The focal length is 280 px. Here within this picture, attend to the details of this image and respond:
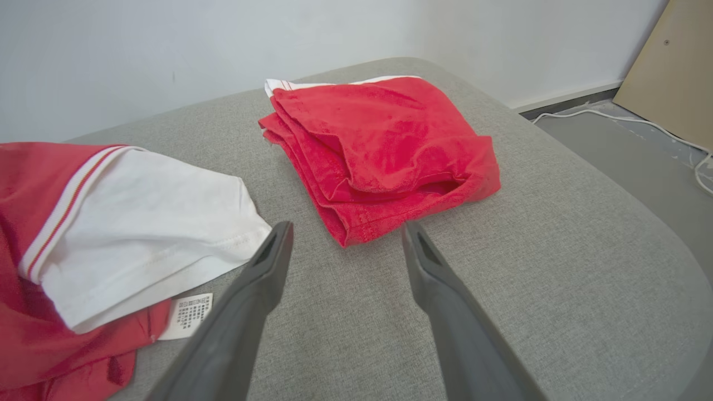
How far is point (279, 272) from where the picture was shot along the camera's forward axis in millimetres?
85

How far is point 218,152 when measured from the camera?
0.869 feet

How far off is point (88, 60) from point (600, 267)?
69.3cm

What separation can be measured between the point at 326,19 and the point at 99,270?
20.16 inches

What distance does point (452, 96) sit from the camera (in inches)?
13.27

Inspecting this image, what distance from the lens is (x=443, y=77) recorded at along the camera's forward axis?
0.382 metres

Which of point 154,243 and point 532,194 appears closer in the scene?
point 154,243

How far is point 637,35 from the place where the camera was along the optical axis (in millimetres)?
774

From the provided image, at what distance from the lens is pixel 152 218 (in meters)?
0.162

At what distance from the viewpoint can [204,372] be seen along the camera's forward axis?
0.175ft

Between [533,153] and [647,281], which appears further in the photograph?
[533,153]

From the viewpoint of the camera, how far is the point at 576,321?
156 millimetres

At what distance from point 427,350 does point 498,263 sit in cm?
7.5

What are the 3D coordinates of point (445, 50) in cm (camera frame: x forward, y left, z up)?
(61.2, -20.5, 33.3)

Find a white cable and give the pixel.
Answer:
(641,120)

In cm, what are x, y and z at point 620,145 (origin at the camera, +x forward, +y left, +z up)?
(77.3, -78.3, 15.2)

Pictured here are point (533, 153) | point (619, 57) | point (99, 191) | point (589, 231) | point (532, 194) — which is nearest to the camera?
point (99, 191)

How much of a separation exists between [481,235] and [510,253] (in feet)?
0.071
